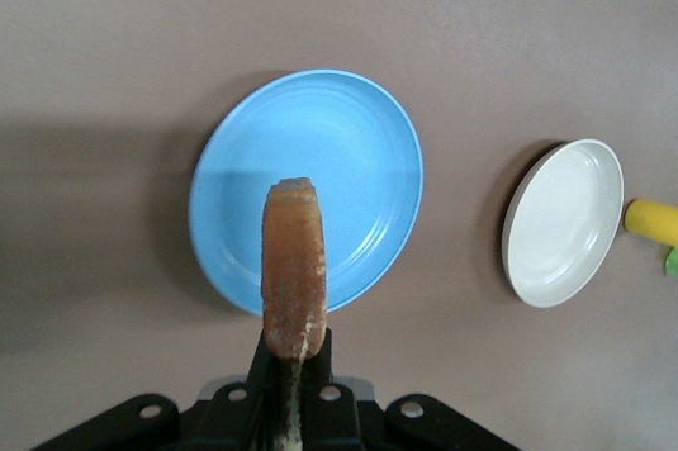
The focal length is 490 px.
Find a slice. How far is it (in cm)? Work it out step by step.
Position in the image: (294, 285)
Edges: (263, 272), (325, 269)
Size in the image = √((325 − 263)² + (272 − 269)²) = 62 px
True size ≈ 1.8 cm
Distance = focal length × true size / size in the image = 490 × 1.8 / 62 = 14.2 cm
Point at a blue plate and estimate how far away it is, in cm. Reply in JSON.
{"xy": [328, 127], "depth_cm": 38.8}
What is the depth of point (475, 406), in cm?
59.2
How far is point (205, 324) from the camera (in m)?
0.38
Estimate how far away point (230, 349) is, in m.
0.40
